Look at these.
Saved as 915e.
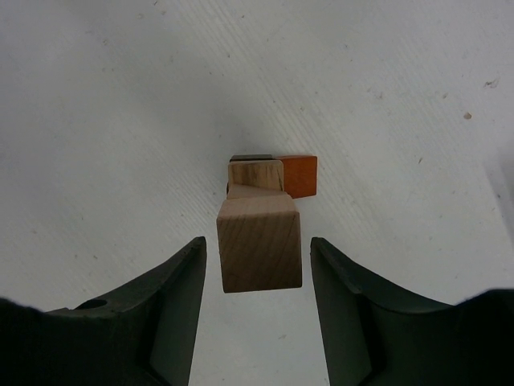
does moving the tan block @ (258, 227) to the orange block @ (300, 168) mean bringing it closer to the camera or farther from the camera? farther
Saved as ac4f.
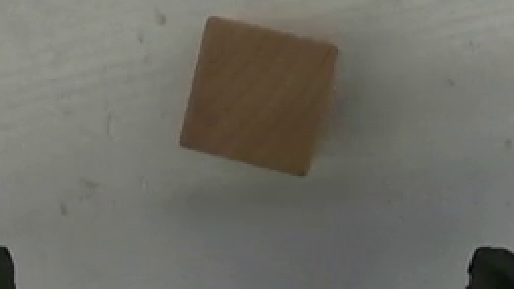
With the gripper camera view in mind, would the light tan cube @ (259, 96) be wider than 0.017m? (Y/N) Y
